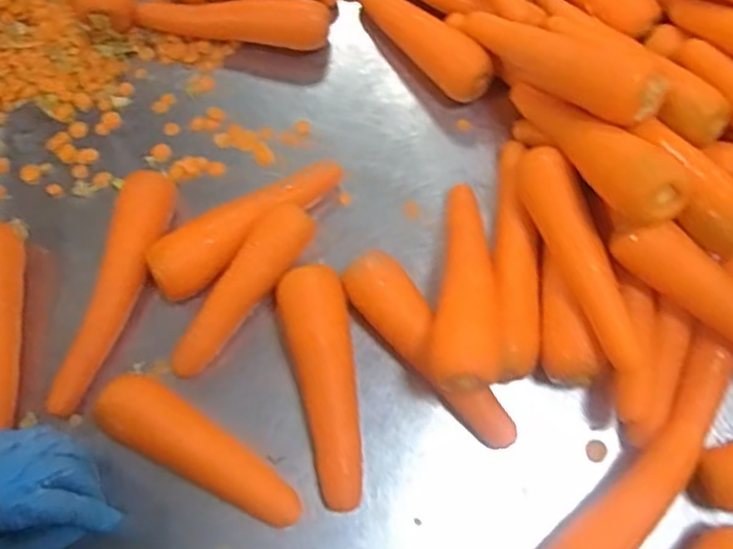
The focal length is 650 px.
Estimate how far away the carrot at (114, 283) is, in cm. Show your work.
Endpoints: (157, 172), (71, 416)
Real size ~ 20.6 cm
Size in pixels = sqrt((157 - 71)**2 + (416 - 172)**2) = 259 px
Depth = focal length * real size / size in pixels = 650 * 20.6 / 259 = 51.7 cm
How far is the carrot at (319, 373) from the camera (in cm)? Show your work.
Endpoints: (302, 265), (355, 508)
Real size ~ 18.7 cm
Size in pixels = sqrt((355 - 302)**2 + (508 - 265)**2) = 249 px
Depth = focal length * real size / size in pixels = 650 * 18.7 / 249 = 48.8 cm
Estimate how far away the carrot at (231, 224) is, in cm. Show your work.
Endpoints: (158, 291), (330, 161)
Real size ~ 17.7 cm
Size in pixels = sqrt((330 - 158)**2 + (291 - 161)**2) = 216 px
Depth = focal length * real size / size in pixels = 650 * 17.7 / 216 = 53.3 cm
